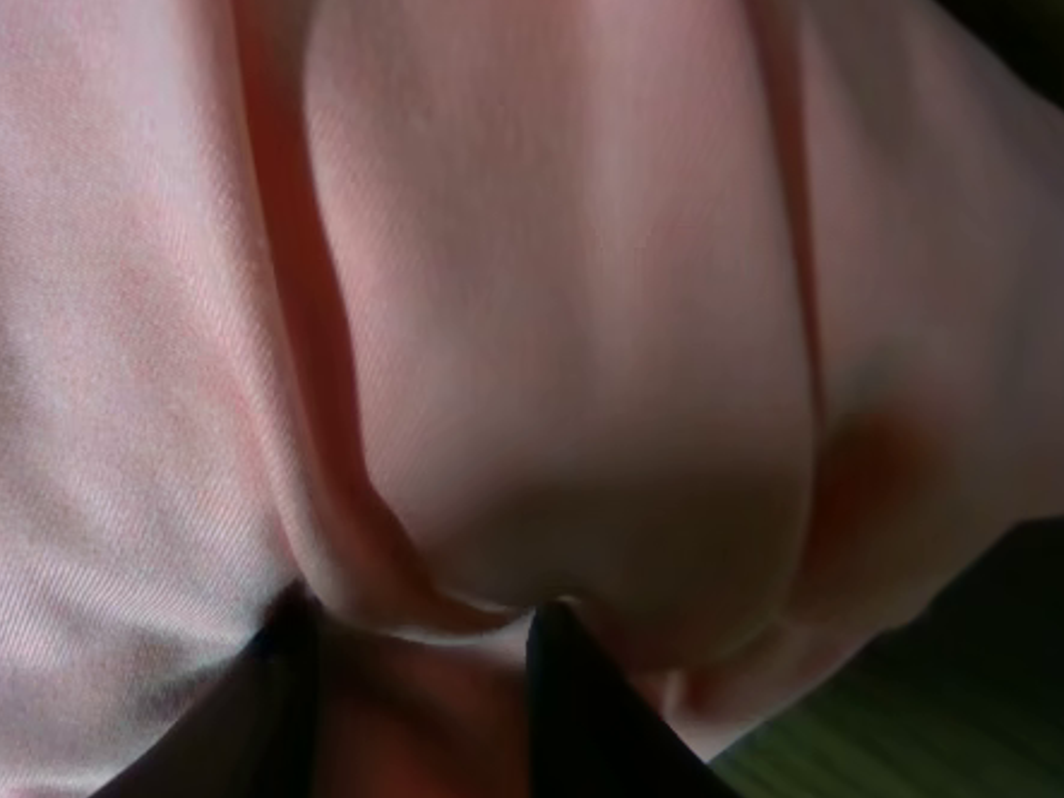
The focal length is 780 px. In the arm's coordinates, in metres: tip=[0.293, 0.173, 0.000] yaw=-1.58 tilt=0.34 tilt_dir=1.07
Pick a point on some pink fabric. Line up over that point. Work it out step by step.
Pink fabric: pixel (462, 284)
Where the gripper would land: (421, 662)
Offset right in the picture ≈ 0.004 m
Offset up in the picture ≈ 0.047 m
Picture right, in the arm's axes = (cos(yaw), sin(yaw)) = (cos(-1.58), sin(-1.58)) = (-0.009, -1.000)
Picture up, in the arm's axes = (-sin(yaw), cos(yaw)) = (1.000, -0.009)
Move = offset right * picture right + offset up * picture up = 0.004 * (-0.009, -1.000) + 0.047 * (1.000, -0.009) = (0.047, -0.004) m
Goal = tip + move = (0.293, 0.173) + (0.047, -0.004) = (0.340, 0.169) m
Length of the move = sqrt(0.047^2 + (-0.004)^2) = 0.047 m
Lined up already (within 0.02 m)? 0.047 >= 0.02, so no
